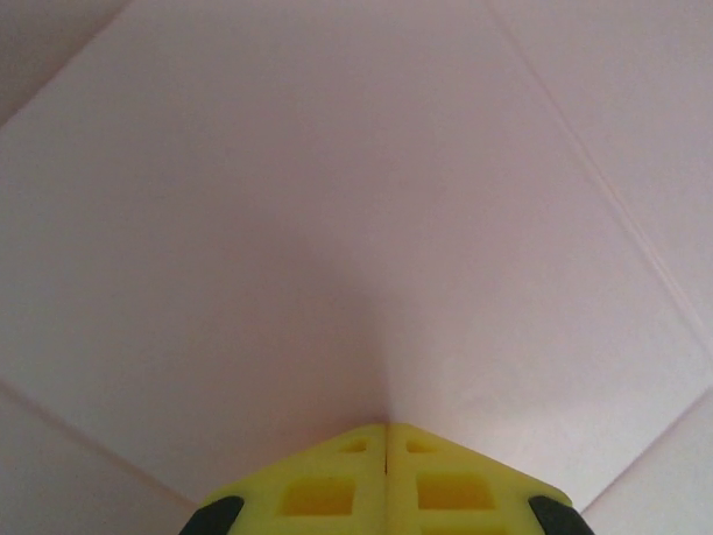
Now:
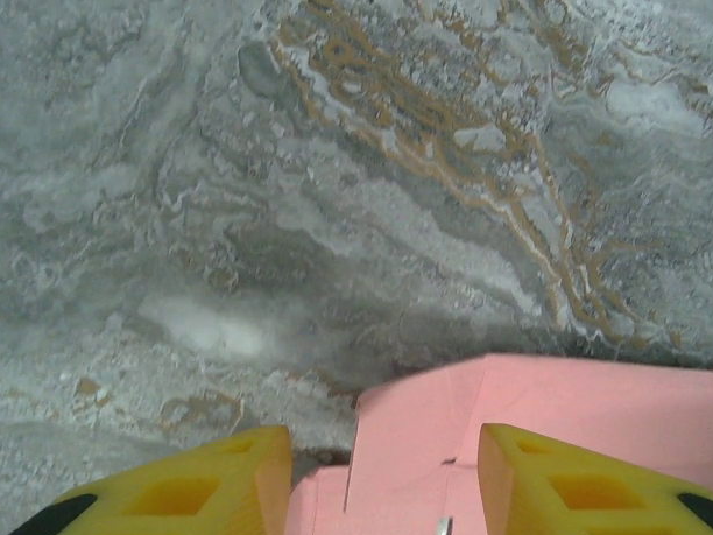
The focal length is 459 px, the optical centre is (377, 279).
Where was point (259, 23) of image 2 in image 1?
out of view
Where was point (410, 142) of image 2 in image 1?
out of view
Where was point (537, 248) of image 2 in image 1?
out of view
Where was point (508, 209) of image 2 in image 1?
out of view
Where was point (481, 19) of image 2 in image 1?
out of view
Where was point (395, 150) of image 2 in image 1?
out of view
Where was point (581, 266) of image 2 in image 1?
out of view
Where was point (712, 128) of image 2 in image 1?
out of view
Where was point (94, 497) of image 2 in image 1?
on the gripper
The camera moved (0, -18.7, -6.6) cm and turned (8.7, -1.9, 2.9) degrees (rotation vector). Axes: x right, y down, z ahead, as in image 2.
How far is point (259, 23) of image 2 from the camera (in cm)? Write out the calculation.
Same point in image 1: out of view, so can't triangulate
Depth ≈ 12.2 cm
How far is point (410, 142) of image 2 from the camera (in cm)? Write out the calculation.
Same point in image 1: out of view, so can't triangulate
Depth ≈ 13.4 cm
